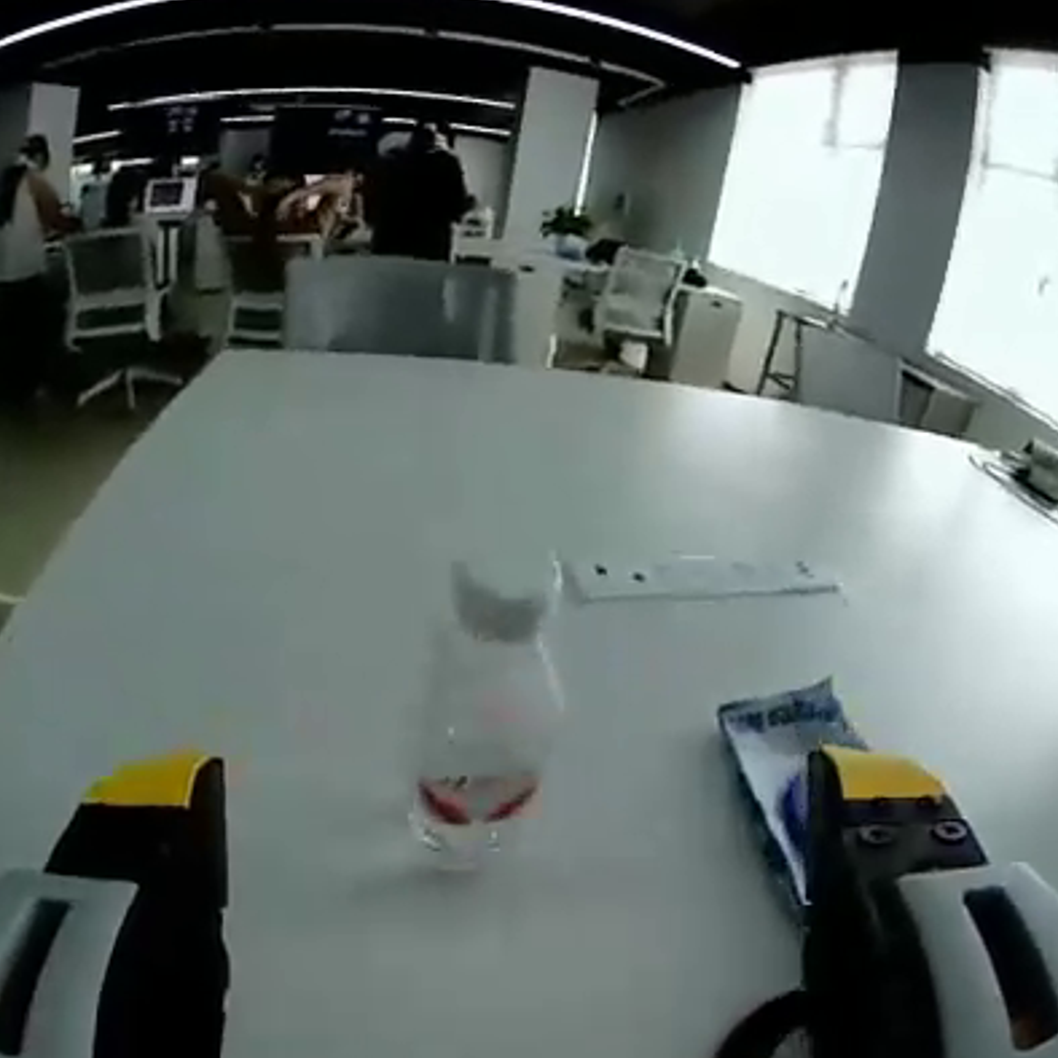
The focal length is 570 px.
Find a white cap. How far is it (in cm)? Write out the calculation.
Location: (503, 597)
Endpoints: (455, 600), (554, 600)
Apparent size = 554 - 455 = 99 px
Actual size ≈ 2.8 cm
Depth = focal length · actual size / apparent size = 570 · 2.8 / 99 = 16.1 cm
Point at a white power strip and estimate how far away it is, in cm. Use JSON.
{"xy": [688, 573], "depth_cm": 49.2}
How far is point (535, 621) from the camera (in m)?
0.163
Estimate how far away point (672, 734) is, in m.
0.332
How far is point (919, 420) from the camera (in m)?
1.898
